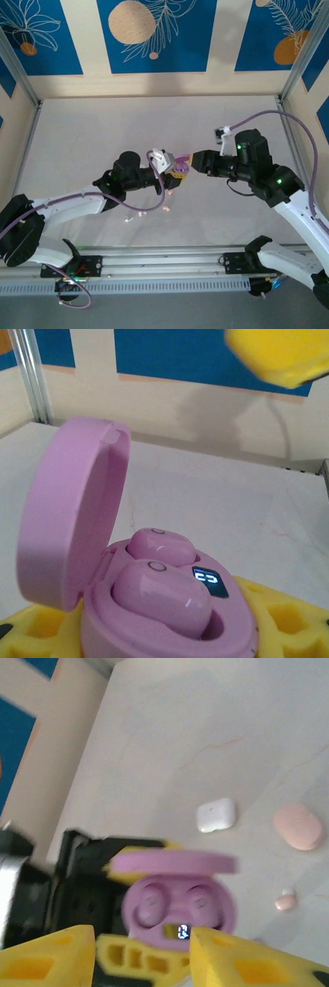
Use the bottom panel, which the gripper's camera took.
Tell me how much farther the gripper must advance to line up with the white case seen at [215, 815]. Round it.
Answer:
About 31cm
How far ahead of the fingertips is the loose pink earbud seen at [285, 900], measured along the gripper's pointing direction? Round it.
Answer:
About 19cm
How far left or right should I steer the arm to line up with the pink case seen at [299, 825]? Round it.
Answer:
Right by 18cm
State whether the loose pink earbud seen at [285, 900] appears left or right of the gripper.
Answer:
Right
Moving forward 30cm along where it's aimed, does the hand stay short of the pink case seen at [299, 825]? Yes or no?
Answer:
No
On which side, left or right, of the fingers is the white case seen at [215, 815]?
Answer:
Right
